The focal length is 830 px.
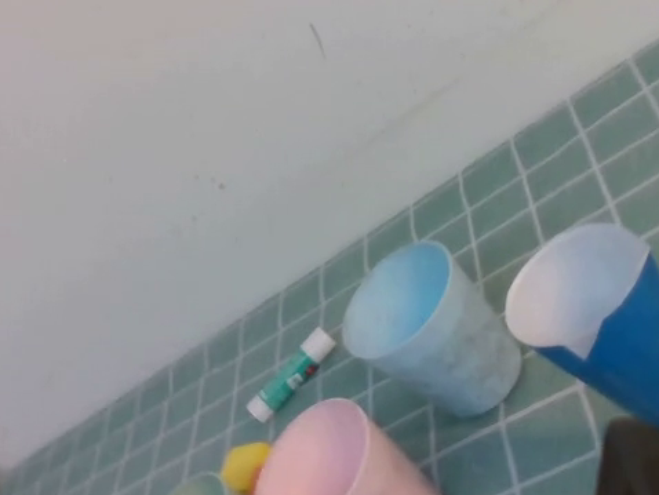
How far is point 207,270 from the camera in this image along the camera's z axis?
2.472 feet

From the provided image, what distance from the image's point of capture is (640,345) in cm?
31.0

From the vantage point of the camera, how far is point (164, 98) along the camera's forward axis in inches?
24.99

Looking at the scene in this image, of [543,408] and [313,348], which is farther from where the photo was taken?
[313,348]

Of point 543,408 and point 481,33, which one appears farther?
point 481,33

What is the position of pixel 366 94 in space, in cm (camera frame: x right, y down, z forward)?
(2.8, -11.7, 63.3)

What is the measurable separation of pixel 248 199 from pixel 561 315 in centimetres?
39.5

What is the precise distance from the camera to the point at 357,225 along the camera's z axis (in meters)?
0.72

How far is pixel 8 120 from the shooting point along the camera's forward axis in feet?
2.12

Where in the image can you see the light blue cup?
[421, 327]

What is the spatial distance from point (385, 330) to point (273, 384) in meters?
0.17

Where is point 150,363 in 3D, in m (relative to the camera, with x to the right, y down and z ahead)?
(-0.179, 0.117, 0.836)

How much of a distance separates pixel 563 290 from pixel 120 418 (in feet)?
1.95

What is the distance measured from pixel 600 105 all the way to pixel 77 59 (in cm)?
38.1

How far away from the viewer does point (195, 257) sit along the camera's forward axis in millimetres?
743

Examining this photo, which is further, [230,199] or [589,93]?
[230,199]

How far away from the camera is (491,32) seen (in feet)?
1.97

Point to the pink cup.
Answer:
[338,487]

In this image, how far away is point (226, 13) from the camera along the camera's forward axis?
589mm
